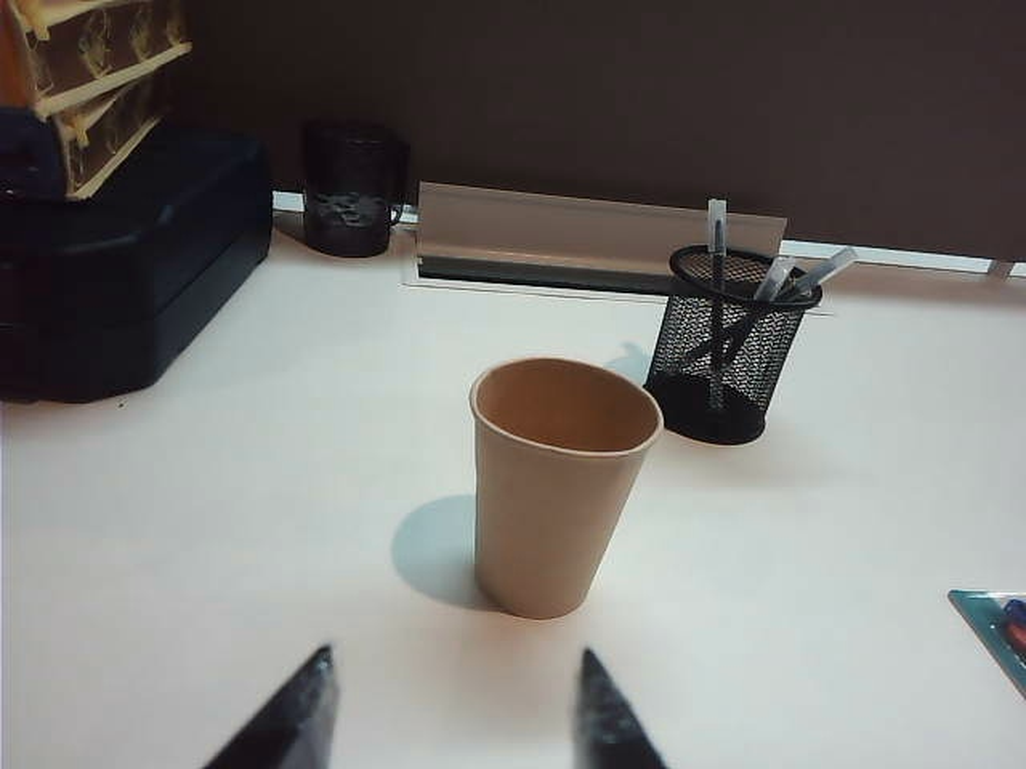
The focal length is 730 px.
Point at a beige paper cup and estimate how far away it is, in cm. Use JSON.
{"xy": [561, 481], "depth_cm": 26.4}
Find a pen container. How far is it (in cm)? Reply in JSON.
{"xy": [730, 345], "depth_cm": 42.3}
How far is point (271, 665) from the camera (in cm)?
27.4
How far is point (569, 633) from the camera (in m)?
0.307
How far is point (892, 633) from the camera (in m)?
0.335
